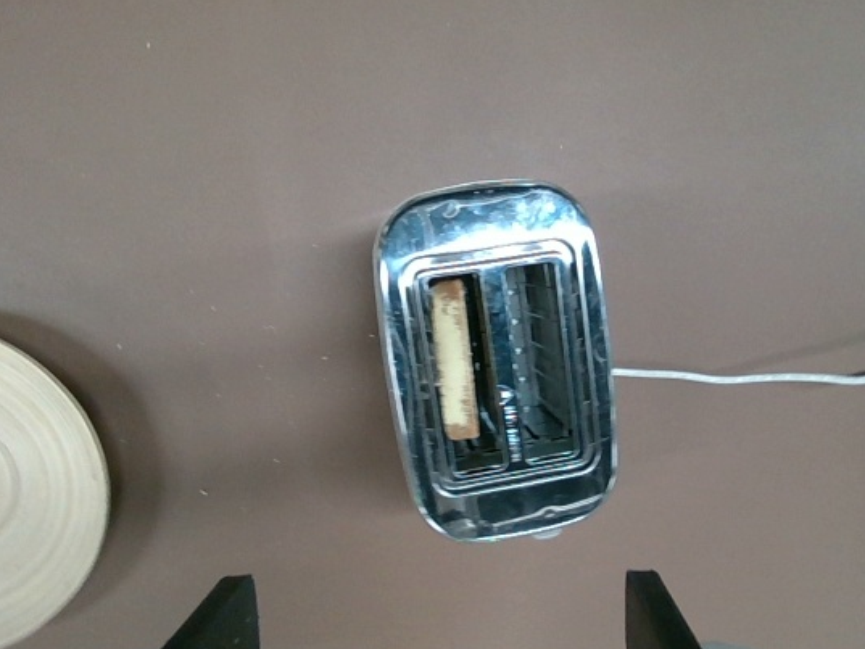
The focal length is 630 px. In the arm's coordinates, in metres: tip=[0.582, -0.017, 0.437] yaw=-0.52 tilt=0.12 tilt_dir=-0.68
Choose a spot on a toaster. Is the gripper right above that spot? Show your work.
Toaster: pixel (496, 361)
Going straight down, the gripper lands at: (418, 394)
Gap right in the image ~ 0.053 m
Gap up in the image ~ 0.021 m
Image right, in the arm's axes = (cos(yaw), sin(yaw)) = (cos(-0.52), sin(-0.52)) = (0.868, -0.497)
Image up, in the arm's axes = (-sin(yaw), cos(yaw)) = (0.497, 0.868)
Move = gap right * image right + gap up * image up = 0.053 * (0.868, -0.497) + 0.021 * (0.497, 0.868) = (0.056, -0.008) m
Target = tip + move = (0.582, -0.017) + (0.056, -0.008) = (0.638, -0.025) m
Length of the move = sqrt(0.056**2 + (-0.008)**2) = 0.057 m
Lined up (within 0.02 m)? 0.057 >= 0.02, so no
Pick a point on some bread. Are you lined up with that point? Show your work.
Bread: pixel (453, 380)
Going straight down, the gripper lands at: (418, 394)
Gap right in the image ~ 0.024 m
Gap up in the image ~ 0.008 m
Image right, in the arm's axes = (cos(yaw), sin(yaw)) = (cos(-0.52), sin(-0.52)) = (0.868, -0.497)
Image up, in the arm's axes = (-sin(yaw), cos(yaw)) = (0.497, 0.868)
Move = gap right * image right + gap up * image up = 0.024 * (0.868, -0.497) + 0.008 * (0.497, 0.868) = (0.025, -0.005) m
Target = tip + move = (0.582, -0.017) + (0.025, -0.005) = (0.607, -0.022) m
Length of the move = sqrt(0.025**2 + (-0.005)**2) = 0.025 m
Lined up (within 0.02 m)? 0.025 >= 0.02, so no
